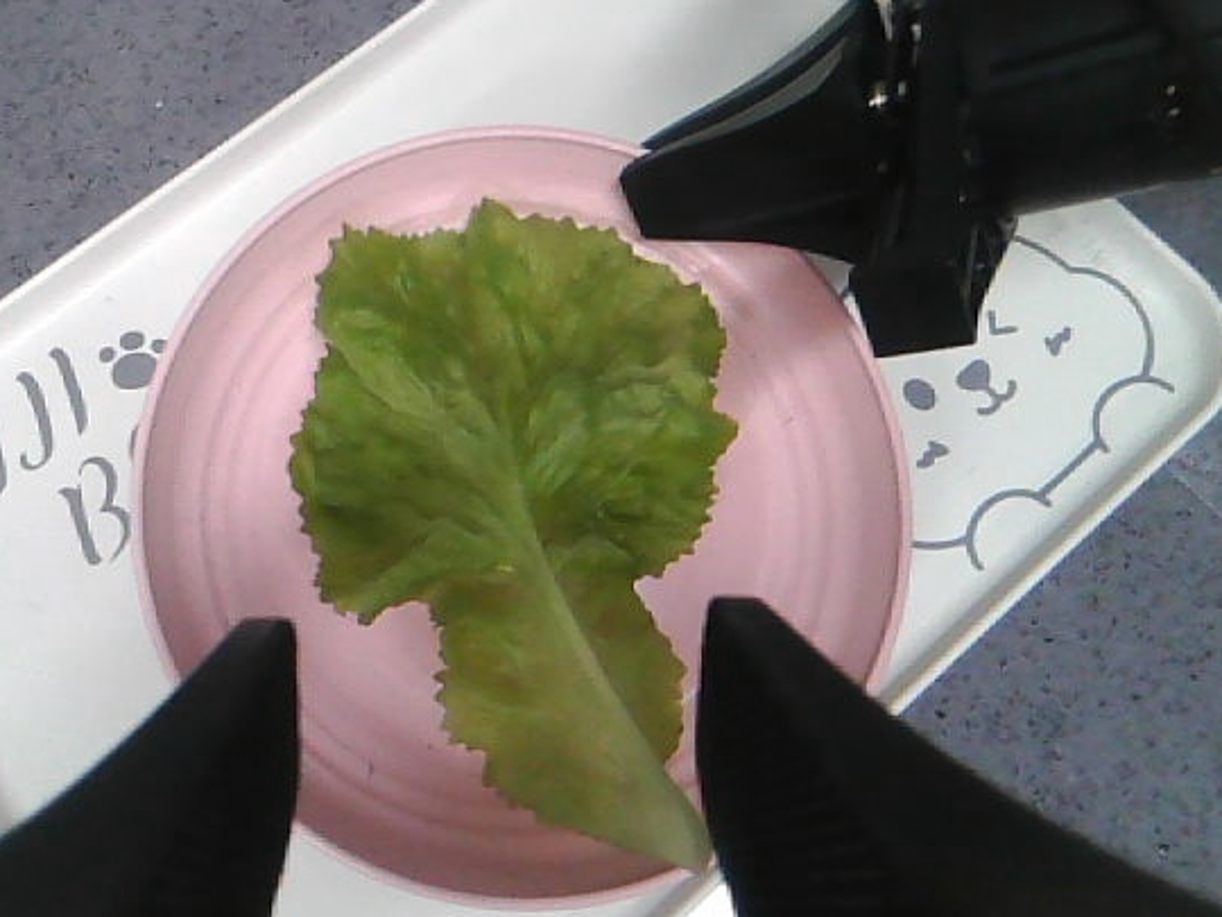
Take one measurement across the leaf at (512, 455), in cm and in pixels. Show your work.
Real span ≈ 12.9 cm
Edges: (492, 785), (528, 218)
Apparent span = √((528 - 492)² + (785 - 218)²) = 568 px
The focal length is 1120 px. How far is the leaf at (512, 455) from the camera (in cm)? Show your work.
Distance from the camera = focal length · real span / apparent span = 1120 · 12.9 / 568 = 25.4 cm
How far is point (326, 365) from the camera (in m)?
0.253
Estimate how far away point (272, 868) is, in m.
0.108
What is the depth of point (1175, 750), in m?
0.320
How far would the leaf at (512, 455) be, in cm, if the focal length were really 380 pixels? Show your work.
Distance from the camera = focal length · real span / apparent span = 380 · 12.9 / 568 = 8.6 cm
